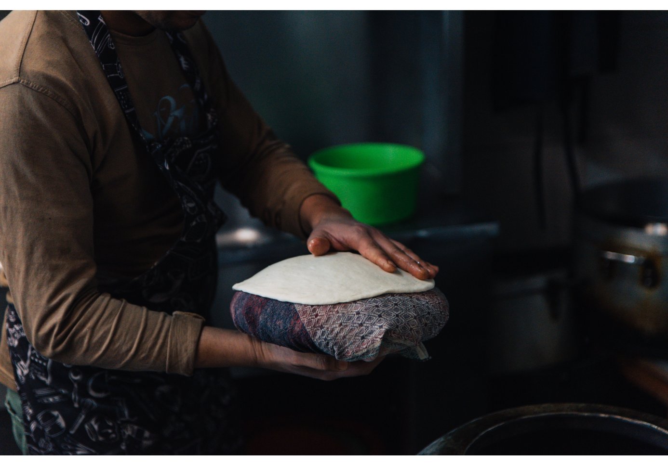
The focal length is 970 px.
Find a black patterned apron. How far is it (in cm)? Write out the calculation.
Pixel: (160, 288)
Endpoints: (117, 452), (180, 34)
Size in pixels = √((180 − 117)² + (452 − 34)²) = 423 px
Real size ≈ 66.0 cm
Distance = focal length × real size / size in pixels = 970 × 66.0 / 423 = 151.3 cm
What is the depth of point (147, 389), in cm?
152.9
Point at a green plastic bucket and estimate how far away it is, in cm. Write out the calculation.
Pixel: (371, 179)
Endpoints: (309, 161), (417, 192)
Size in pixels = √((417 − 309)² + (192 − 161)²) = 112 px
Real size ≈ 24.6 cm
Distance = focal length × real size / size in pixels = 970 × 24.6 / 112 = 213.1 cm
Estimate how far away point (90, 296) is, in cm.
131.9
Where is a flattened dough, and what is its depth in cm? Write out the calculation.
Pixel: (330, 280)
Endpoints: (233, 286), (432, 280)
Size in pixels = √((432 − 233)² + (286 − 280)²) = 199 px
Real size ≈ 27.9 cm
Distance = focal length × real size / size in pixels = 970 × 27.9 / 199 = 136.0 cm
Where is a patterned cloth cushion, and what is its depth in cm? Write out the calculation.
Pixel: (346, 324)
Endpoints: (233, 320), (444, 324)
Size in pixels = √((444 − 233)² + (324 − 320)²) = 211 px
Real size ≈ 28.0 cm
Distance = focal length × real size / size in pixels = 970 × 28.0 / 211 = 128.7 cm
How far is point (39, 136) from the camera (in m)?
1.265
